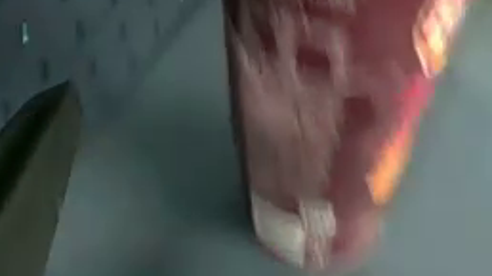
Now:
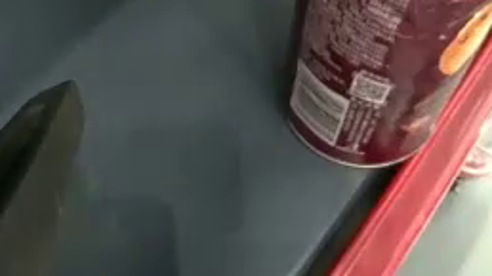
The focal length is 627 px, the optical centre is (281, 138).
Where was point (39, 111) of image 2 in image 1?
on the gripper
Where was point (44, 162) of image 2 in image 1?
on the gripper
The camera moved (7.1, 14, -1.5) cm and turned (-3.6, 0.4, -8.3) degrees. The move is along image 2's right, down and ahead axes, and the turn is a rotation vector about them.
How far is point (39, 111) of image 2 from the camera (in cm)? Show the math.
Same point in image 1: it moves with the camera, so can't triangulate
Depth by eye: about 11.3 cm
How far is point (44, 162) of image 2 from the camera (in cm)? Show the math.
Same point in image 1: it moves with the camera, so can't triangulate
Depth by eye: about 10.5 cm
